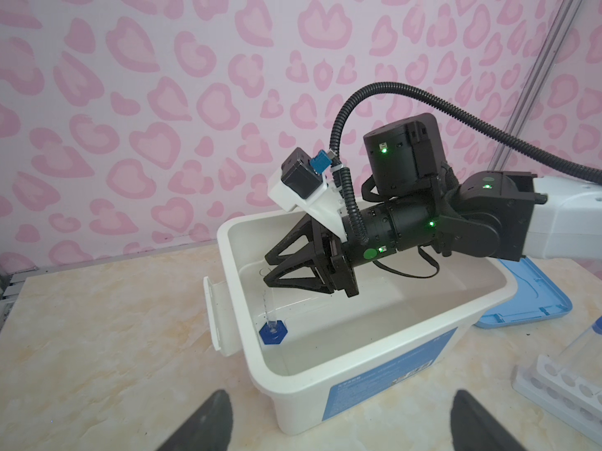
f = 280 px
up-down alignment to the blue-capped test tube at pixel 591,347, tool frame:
down: 171 mm
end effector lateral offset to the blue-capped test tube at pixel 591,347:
right: 320 mm
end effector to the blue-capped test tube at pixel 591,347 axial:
191 mm
